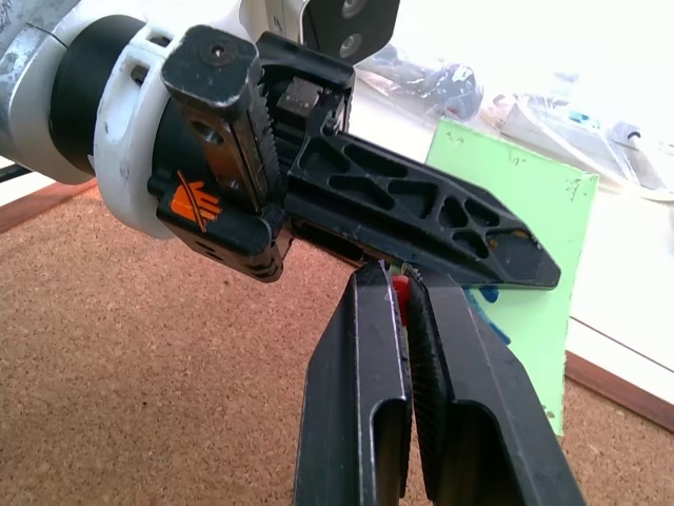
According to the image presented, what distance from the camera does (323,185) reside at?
0.10m

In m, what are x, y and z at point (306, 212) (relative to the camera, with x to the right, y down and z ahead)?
(-0.006, -0.010, 0.105)

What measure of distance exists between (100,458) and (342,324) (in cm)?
13.4

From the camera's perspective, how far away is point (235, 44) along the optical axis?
75 mm

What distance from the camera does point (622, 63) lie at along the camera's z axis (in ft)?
1.20

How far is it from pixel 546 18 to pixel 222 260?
1.416ft

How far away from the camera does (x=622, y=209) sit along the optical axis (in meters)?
0.38

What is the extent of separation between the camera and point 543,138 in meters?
0.41

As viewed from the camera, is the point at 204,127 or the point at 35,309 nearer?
the point at 204,127

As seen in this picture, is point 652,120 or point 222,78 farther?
point 652,120

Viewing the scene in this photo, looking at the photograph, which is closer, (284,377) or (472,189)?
(472,189)

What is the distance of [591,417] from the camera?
0.20m

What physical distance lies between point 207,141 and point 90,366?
14.2cm

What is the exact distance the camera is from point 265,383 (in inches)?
7.28

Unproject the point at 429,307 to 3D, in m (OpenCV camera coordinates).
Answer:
(0.017, 0.010, 0.074)

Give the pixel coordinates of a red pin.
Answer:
(400, 294)

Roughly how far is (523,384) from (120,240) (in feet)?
0.74

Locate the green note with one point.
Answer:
(555, 216)

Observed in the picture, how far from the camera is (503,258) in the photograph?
0.11 m
